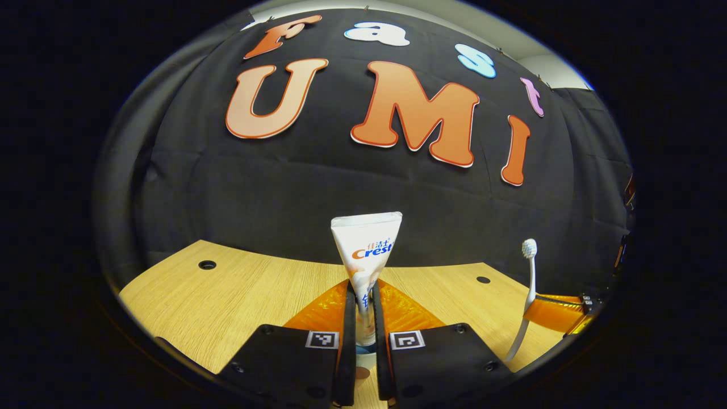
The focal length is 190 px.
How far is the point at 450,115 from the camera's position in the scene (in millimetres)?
454

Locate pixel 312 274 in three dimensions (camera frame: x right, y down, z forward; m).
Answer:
(-0.141, 0.213, 0.476)

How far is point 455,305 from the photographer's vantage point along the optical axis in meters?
0.365

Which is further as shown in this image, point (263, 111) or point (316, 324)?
point (263, 111)

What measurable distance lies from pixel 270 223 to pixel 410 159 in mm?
463

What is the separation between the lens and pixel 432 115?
451mm

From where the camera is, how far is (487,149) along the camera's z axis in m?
0.491

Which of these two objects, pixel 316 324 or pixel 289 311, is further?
pixel 289 311

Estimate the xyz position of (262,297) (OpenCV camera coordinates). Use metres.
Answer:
(-0.225, 0.230, 0.323)

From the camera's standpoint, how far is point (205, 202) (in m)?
0.450

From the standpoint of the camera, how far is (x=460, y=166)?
0.500m

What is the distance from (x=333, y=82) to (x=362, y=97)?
0.345 feet

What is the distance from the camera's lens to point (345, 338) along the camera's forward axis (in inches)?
2.58

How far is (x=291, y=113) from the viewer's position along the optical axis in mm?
419

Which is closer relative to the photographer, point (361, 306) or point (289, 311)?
point (361, 306)

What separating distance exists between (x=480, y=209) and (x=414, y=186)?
0.285m

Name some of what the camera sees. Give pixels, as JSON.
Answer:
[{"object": "toothbrush", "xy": [533, 276]}]
